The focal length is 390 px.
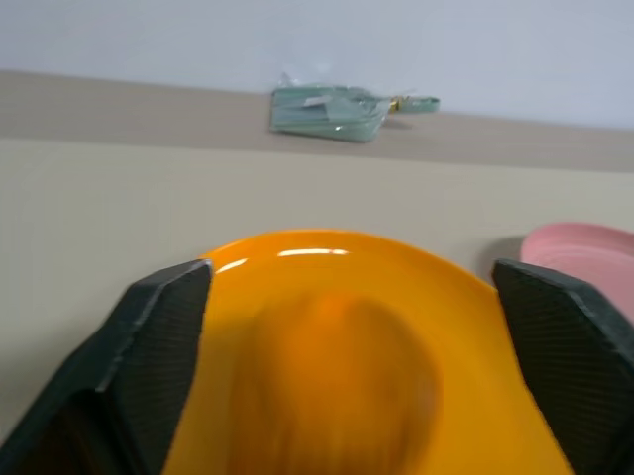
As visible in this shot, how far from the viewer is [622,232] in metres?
0.31

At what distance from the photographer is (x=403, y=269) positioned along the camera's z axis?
23.6 cm

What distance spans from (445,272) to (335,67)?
43.0cm

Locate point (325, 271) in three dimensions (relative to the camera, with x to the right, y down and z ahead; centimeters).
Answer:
(0.5, 1.9, 22.6)

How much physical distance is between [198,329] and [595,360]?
3.09 inches

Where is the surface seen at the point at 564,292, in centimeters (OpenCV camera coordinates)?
(4.6, 1.0, 7.1)

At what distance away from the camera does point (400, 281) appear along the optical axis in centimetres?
22.9

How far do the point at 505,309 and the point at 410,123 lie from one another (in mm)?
469

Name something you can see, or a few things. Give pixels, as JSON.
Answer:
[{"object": "pepper", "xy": [337, 386]}]

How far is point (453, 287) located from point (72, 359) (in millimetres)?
197

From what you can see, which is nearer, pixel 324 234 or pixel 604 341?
pixel 604 341

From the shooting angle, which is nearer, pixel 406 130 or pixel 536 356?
pixel 536 356

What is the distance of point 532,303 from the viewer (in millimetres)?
83

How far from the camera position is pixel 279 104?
48.6 centimetres

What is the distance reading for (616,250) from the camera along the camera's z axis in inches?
11.77

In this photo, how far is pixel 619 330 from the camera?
0.205ft

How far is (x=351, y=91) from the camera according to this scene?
20.86 inches

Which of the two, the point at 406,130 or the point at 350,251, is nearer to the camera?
the point at 350,251
